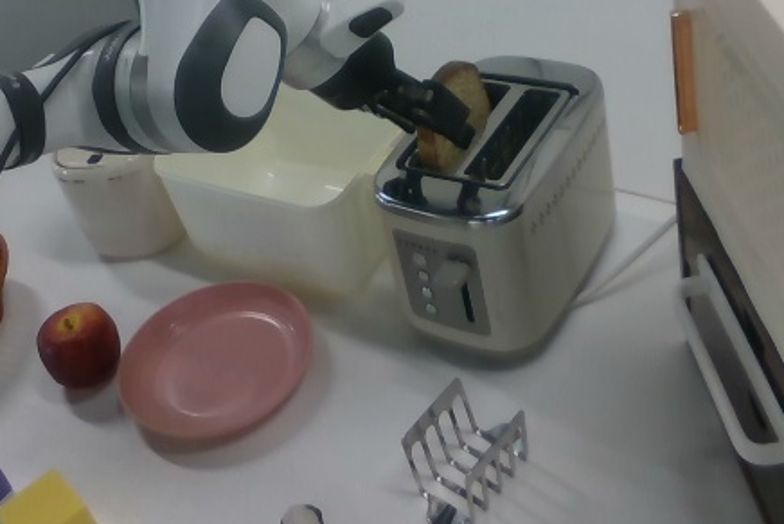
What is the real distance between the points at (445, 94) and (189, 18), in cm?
24.3
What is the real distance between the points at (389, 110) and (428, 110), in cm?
4.8
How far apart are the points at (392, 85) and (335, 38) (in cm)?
8.8
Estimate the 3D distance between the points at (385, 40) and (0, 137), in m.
0.316
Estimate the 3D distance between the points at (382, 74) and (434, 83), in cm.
4.3
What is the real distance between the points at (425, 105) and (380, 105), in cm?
5.1
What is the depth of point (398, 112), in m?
0.913
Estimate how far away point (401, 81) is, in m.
0.891
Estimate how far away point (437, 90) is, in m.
0.876
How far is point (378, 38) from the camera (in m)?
0.877
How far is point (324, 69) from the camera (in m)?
0.836
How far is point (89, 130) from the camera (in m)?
0.799
